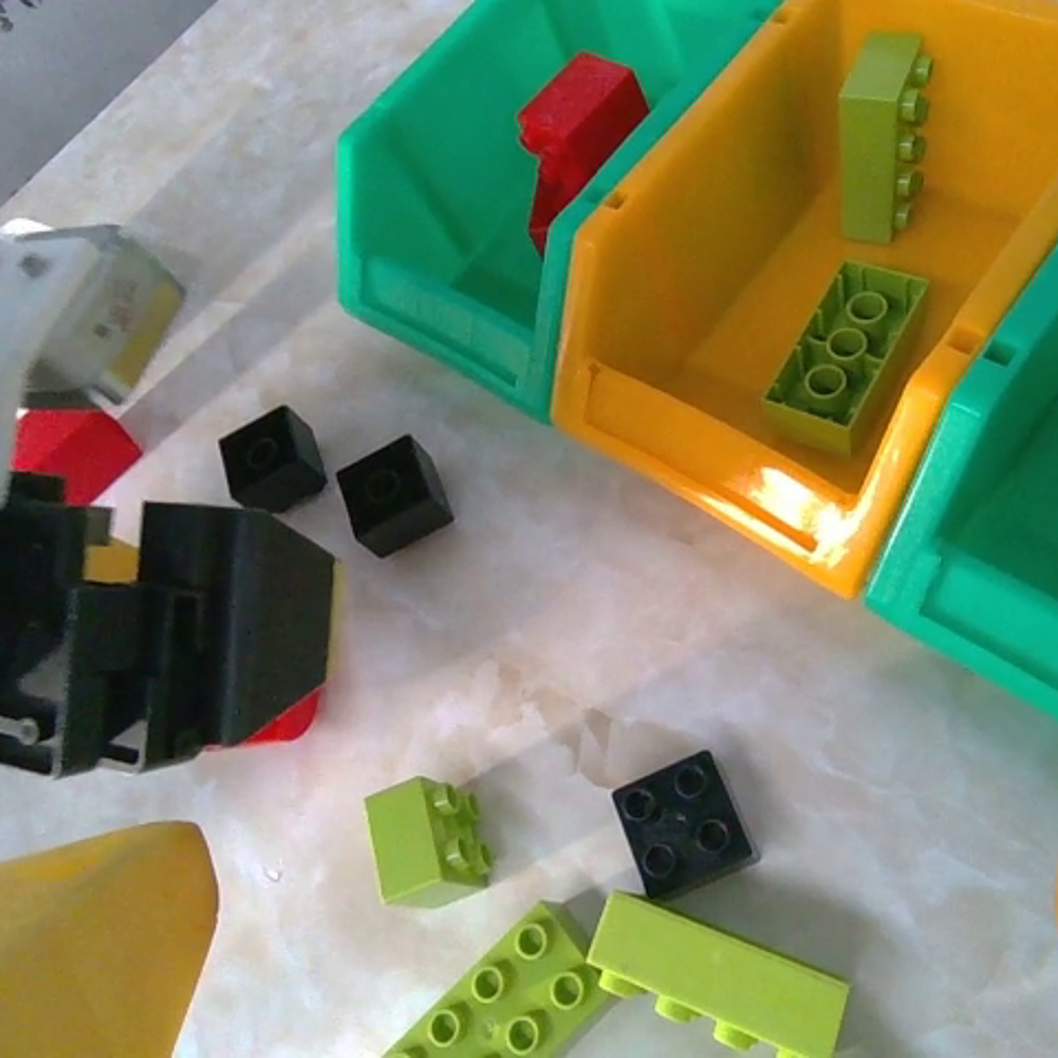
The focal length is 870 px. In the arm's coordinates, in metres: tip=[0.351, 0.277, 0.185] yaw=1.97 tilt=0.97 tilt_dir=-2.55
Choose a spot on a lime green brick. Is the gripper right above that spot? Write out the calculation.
Lime green brick: at (761, 997)
Where the gripper would land: (798, 945)
Offset right in the picture ≈ -0.007 m
Offset up in the picture ≈ -0.013 m
Picture right, in the arm's axes = (cos(yaw), sin(yaw)) = (cos(1.97), sin(1.97)) = (-0.389, 0.921)
Picture up, in the arm's axes = (-sin(yaw), cos(yaw)) = (-0.921, -0.389)
Move = offset right × picture right + offset up × picture up = -0.007 × (-0.389, 0.921) + (-0.013) × (-0.921, -0.389) = (0.015, -0.001) m
Goal = tip + move = (0.351, 0.277) + (0.015, -0.001) = (0.366, 0.276) m
Length of the move = √(0.015² + (-0.001)²) = 0.015 m
Lined up (within 0.02 m)? 0.015 < 0.02, so yes
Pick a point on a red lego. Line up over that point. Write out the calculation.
Red lego: at (591, 109)
Where the gripper would land: (798, 945)
Offset right in the picture ≈ -0.044 m
Offset up in the picture ≈ 0.280 m
Picture right, in the arm's axes = (cos(yaw), sin(yaw)) = (cos(1.97), sin(1.97)) = (-0.389, 0.921)
Picture up, in the arm's axes = (-sin(yaw), cos(yaw)) = (-0.921, -0.389)
Move = offset right × picture right + offset up × picture up = -0.044 × (-0.389, 0.921) + 0.280 × (-0.921, -0.389) = (-0.241, -0.149) m
Goal = tip + move = (0.351, 0.277) + (-0.241, -0.149) = (0.110, 0.128) m
Length of the move = √((-0.241)² + (-0.149)²) = 0.283 m
Lined up already (within 0.02 m)? 0.283 ≥ 0.02, so no
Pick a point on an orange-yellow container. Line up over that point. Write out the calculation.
Orange-yellow container: at (713, 252)
Where the gripper would land: (798, 945)
Offset right in the picture ≈ -0.005 m
Offset up in the picture ≈ 0.220 m
Picture right, in the arm's axes = (cos(yaw), sin(yaw)) = (cos(1.97), sin(1.97)) = (-0.389, 0.921)
Picture up, in the arm's axes = (-sin(yaw), cos(yaw)) = (-0.921, -0.389)
Move = offset right × picture right + offset up × picture up = -0.005 × (-0.389, 0.921) + 0.220 × (-0.921, -0.389) = (-0.201, -0.090) m
Goal = tip + move = (0.351, 0.277) + (-0.201, -0.090) = (0.150, 0.187) m
Length of the move = √((-0.201)² + (-0.090)²) = 0.220 m
Lined up already (within 0.02 m)? 0.220 ≥ 0.02, so no
